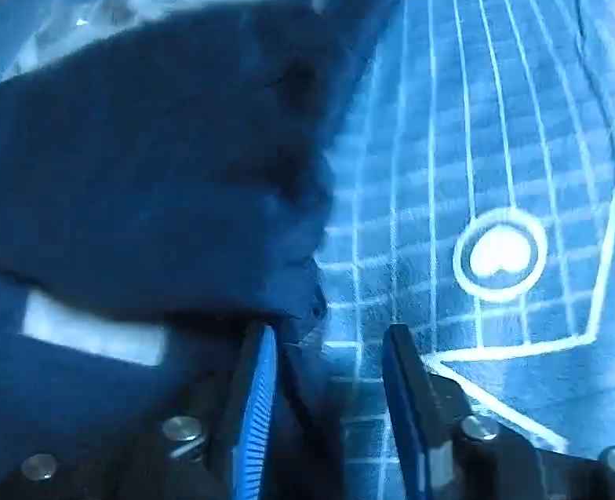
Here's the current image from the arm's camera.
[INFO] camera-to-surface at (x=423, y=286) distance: 5.5 in
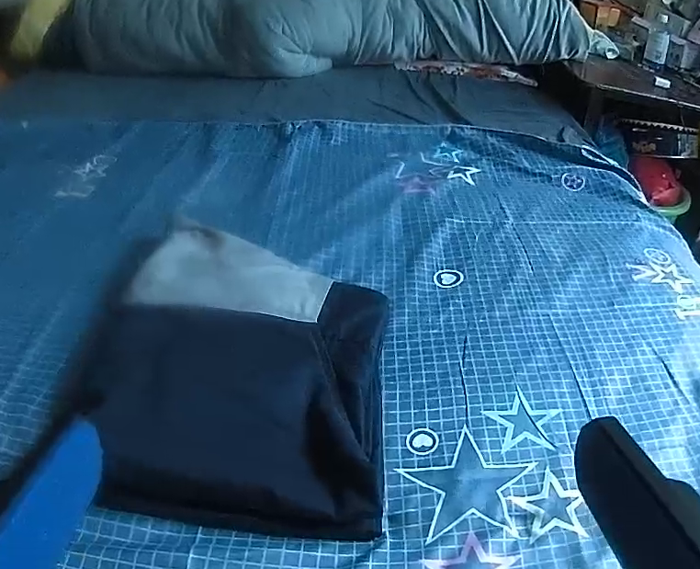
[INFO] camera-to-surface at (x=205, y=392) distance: 17.2 in
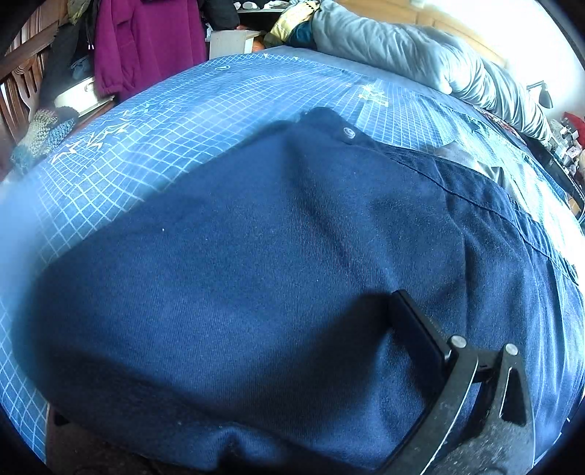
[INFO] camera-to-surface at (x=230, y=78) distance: 11.9 in
